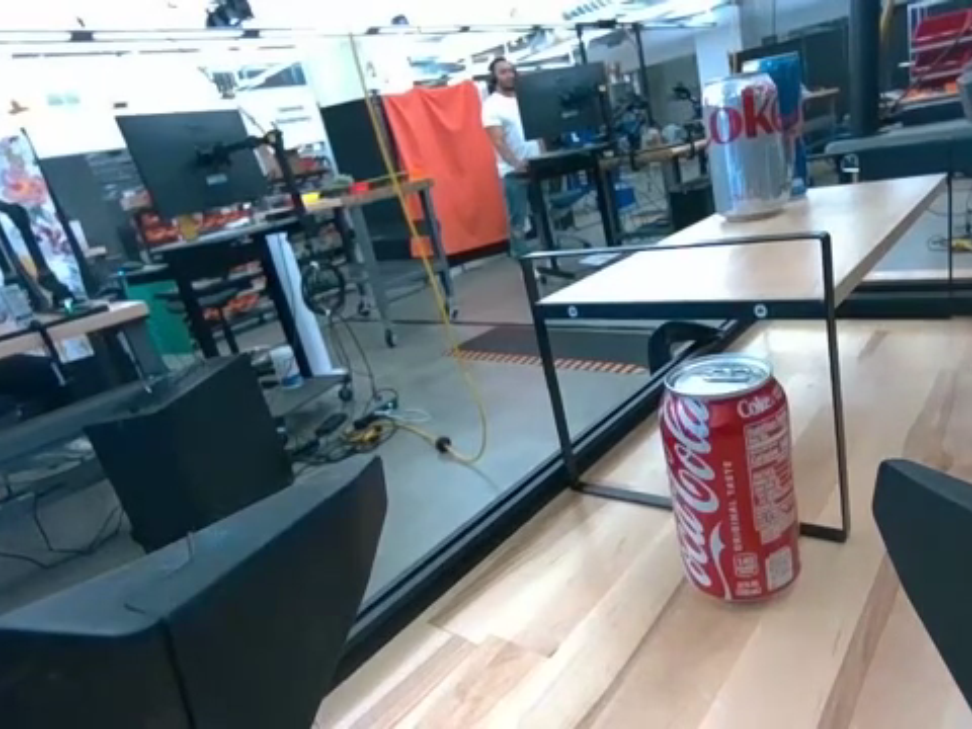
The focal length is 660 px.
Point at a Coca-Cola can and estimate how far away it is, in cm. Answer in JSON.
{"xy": [725, 428], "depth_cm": 30.9}
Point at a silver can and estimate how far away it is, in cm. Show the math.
Pixel: (750, 169)
Opposite edges: (709, 153), (781, 140)
Apparent span = √((781 - 709)² + (153 - 140)²) = 73 px
True span ≈ 6.2 cm
Depth = focal length · true span / apparent span = 660 · 6.2 / 73 = 56.1 cm
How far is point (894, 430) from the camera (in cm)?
48.2
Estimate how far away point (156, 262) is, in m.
3.09
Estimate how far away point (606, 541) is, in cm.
42.8
